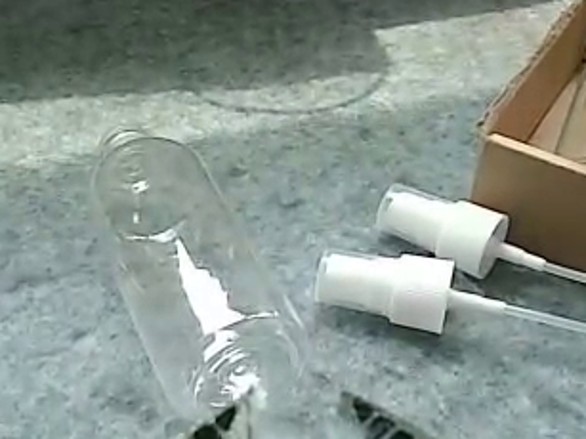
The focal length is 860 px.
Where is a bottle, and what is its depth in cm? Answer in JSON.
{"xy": [222, 336], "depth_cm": 26.4}
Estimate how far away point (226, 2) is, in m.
0.41
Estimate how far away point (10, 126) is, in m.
0.33
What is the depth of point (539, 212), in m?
0.28
